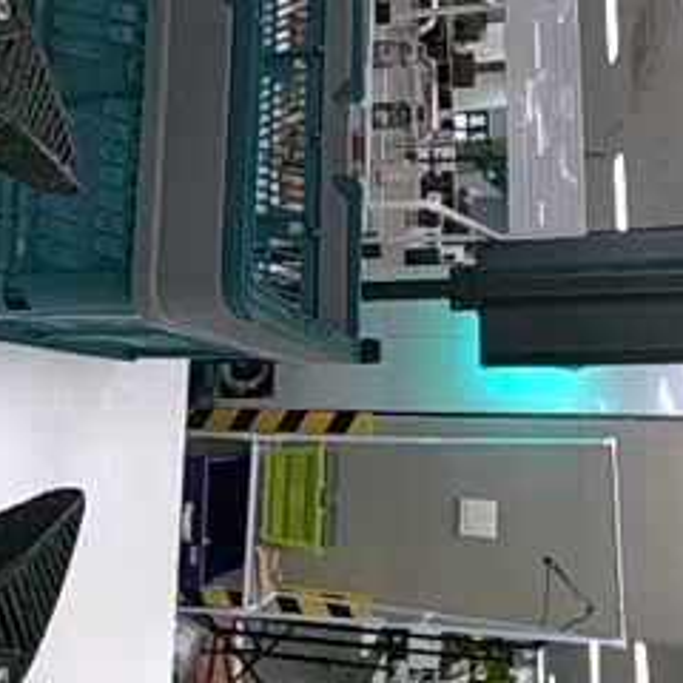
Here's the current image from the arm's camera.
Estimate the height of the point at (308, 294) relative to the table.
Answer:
Its height is 0.195 m.
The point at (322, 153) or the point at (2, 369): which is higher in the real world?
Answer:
It's the point at (322, 153).
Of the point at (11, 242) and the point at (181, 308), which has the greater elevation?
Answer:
It's the point at (181, 308).
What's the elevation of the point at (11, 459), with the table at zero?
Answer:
Its height is 0.000 m.
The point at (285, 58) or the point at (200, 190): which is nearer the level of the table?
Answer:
It's the point at (285, 58).
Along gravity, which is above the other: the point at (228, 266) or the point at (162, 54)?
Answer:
It's the point at (228, 266).
